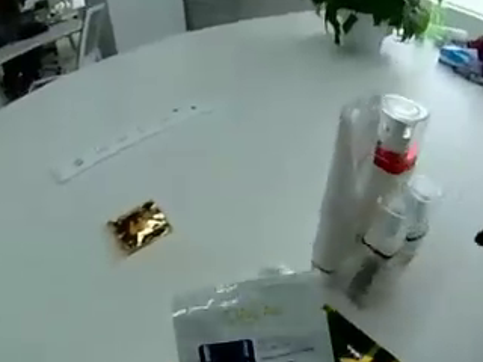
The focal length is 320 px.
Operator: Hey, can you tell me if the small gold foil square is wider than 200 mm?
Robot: No
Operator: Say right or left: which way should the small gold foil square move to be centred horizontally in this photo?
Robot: right
